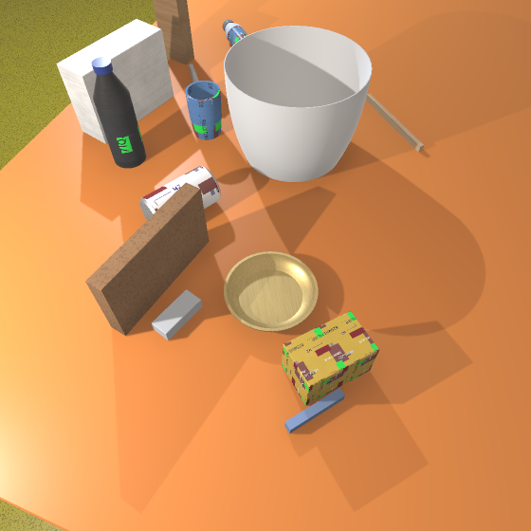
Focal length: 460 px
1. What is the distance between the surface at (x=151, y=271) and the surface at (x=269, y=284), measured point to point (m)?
0.179
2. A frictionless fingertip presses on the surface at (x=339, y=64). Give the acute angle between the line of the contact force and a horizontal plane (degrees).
4
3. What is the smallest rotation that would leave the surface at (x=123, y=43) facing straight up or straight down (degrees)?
0
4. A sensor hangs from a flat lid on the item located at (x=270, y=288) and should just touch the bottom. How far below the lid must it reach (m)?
0.019
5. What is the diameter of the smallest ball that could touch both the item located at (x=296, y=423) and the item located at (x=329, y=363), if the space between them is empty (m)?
0.005
